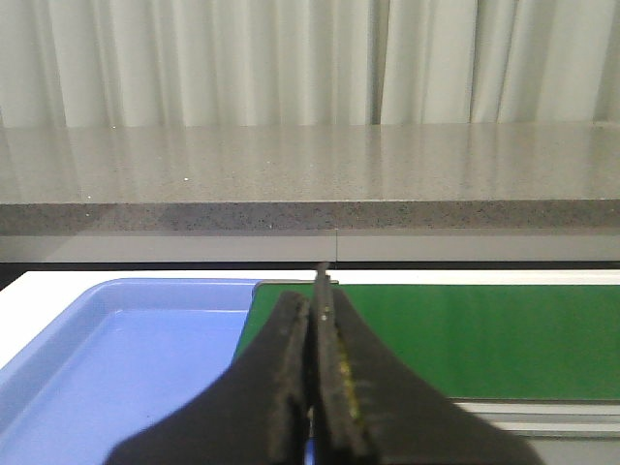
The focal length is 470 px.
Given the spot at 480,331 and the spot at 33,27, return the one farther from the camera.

The spot at 33,27 is the farther one.

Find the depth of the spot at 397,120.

Around 45.9 inches.

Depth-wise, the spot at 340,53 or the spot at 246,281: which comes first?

I'd say the spot at 246,281.

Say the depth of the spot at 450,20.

I'd say 42.5 inches.

